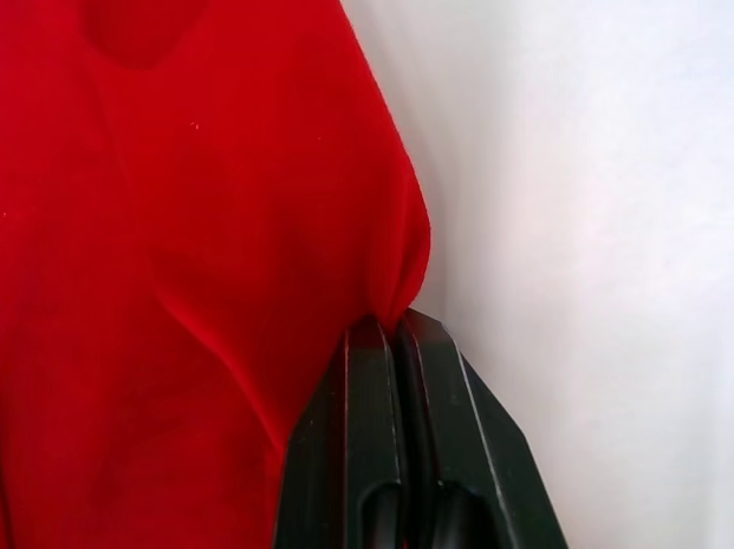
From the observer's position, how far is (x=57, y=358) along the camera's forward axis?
0.11 m

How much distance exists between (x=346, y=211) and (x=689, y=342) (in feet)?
0.23

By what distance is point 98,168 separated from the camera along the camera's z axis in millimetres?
106

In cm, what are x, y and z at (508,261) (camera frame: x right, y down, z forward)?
(2.8, -0.3, 9.3)

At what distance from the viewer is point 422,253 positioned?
0.08m

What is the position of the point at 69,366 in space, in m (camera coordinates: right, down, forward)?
(-0.071, 0.022, 0.109)

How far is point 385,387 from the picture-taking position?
0.07 m

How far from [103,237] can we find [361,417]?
7.9cm

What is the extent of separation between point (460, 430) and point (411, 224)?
3.7 cm

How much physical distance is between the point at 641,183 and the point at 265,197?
0.07 m

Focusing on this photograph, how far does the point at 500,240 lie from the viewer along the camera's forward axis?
0.305 feet

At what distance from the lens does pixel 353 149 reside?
0.09 metres

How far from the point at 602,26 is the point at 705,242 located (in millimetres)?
45

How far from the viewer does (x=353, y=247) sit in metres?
0.09

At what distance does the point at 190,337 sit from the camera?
3.88 inches

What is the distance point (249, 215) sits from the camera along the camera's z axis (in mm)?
96

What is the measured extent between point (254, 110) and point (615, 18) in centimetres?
7.2

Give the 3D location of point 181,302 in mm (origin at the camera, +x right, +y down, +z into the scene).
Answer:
(-39, 6, 97)
